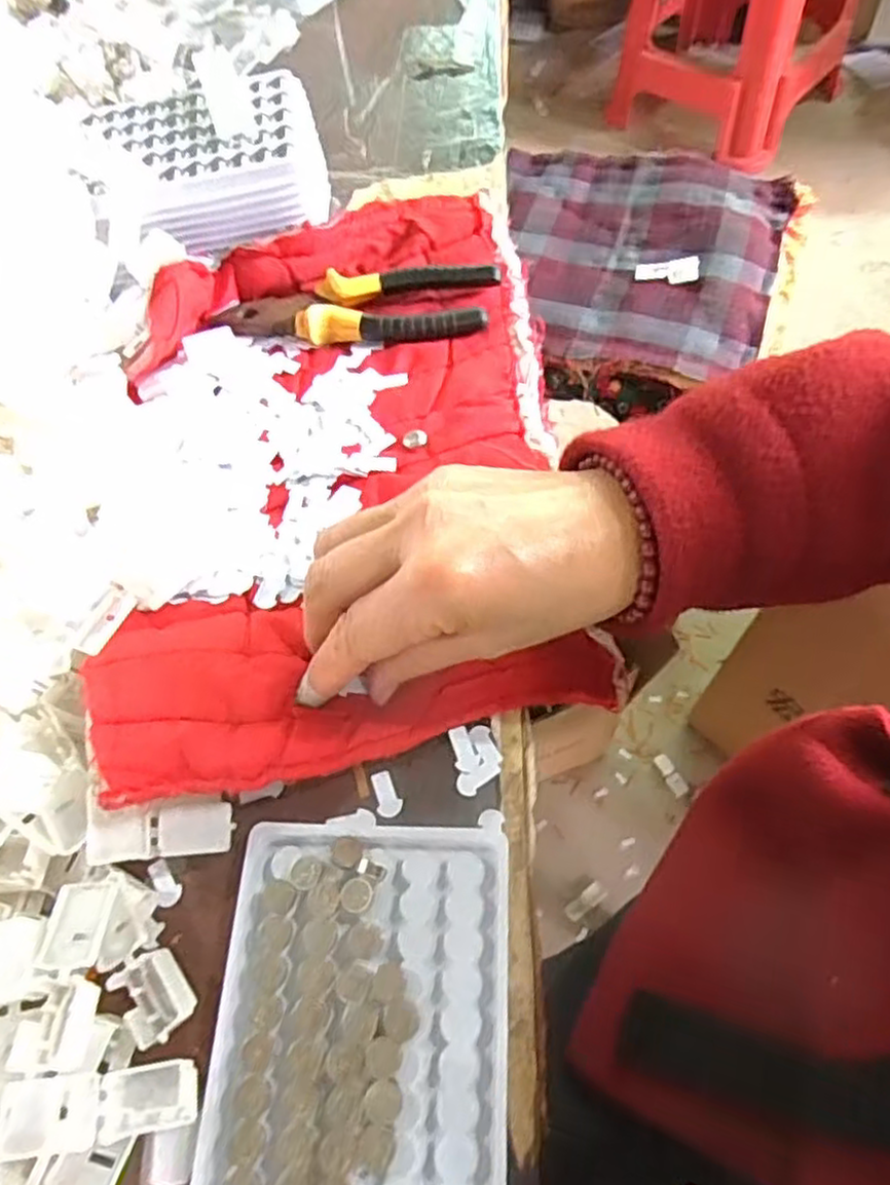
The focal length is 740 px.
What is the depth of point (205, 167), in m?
0.380
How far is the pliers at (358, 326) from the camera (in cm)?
38.4
